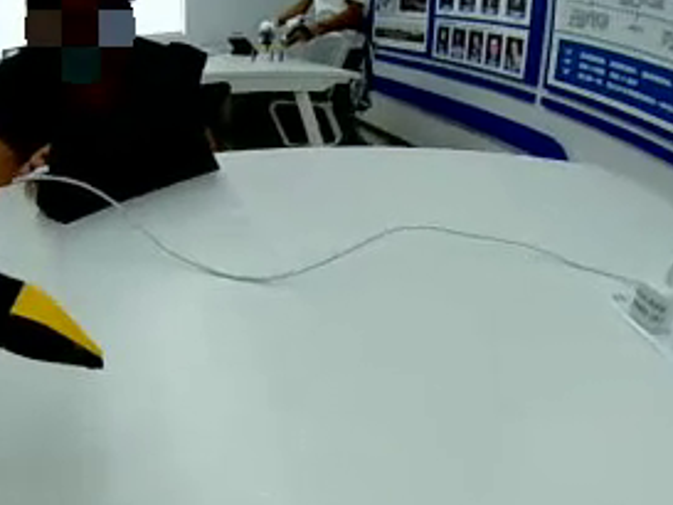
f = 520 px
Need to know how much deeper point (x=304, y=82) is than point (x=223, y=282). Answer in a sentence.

The gap is 172 centimeters.

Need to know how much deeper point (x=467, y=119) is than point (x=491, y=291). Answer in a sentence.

The gap is 300 centimeters.

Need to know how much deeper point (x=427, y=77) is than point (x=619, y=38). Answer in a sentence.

The gap is 164 centimeters.

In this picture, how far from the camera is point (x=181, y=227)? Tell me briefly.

Estimated at 48 centimeters.

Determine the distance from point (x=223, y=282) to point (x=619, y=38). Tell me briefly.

253 centimeters or so.

